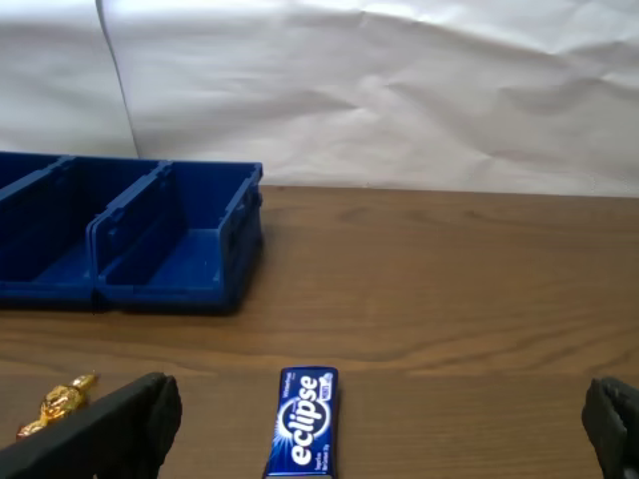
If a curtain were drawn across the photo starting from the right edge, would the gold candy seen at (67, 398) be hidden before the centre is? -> No
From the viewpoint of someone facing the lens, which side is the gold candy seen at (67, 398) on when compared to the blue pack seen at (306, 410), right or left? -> Right
